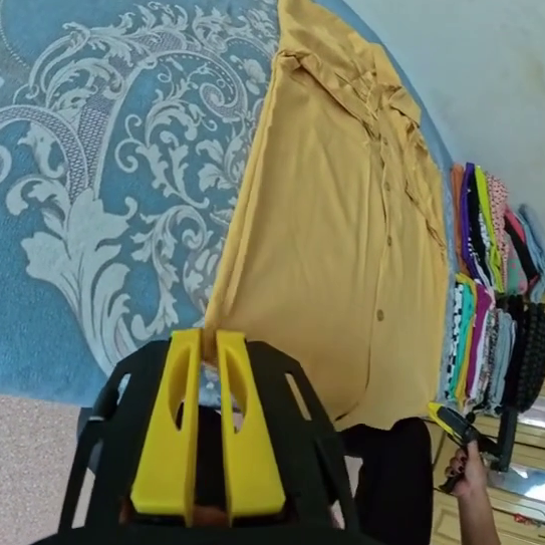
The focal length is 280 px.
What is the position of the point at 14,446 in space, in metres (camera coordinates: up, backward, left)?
(-0.372, -0.372, 0.585)

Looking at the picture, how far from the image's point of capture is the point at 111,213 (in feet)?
0.51

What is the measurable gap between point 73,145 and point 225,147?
0.398 feet

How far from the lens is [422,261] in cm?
52.4

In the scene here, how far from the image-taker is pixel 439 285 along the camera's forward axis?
0.59 metres

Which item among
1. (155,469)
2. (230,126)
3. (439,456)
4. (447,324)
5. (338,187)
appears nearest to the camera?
(155,469)

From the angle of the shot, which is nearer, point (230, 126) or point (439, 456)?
point (230, 126)

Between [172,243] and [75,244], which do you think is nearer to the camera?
[75,244]

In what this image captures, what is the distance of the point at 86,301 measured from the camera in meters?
0.14

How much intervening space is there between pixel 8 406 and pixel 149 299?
23.95 inches

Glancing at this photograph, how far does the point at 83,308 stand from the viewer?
134 mm

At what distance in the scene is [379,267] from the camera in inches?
15.37

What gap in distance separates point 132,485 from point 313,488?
0.05 metres

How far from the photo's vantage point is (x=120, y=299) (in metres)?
0.15

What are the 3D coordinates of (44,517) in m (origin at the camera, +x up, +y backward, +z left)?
(-0.608, -0.364, 0.568)

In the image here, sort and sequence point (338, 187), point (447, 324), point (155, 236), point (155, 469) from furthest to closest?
1. point (447, 324)
2. point (338, 187)
3. point (155, 236)
4. point (155, 469)

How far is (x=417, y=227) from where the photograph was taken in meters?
0.53

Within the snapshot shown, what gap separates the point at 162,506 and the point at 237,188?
227 mm

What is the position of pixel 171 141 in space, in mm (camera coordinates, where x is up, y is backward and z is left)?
(101, -194, 69)

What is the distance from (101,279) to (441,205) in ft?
2.54

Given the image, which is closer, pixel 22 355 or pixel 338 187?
pixel 22 355

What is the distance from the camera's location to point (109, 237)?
152 mm

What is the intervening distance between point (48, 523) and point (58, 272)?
2.680ft
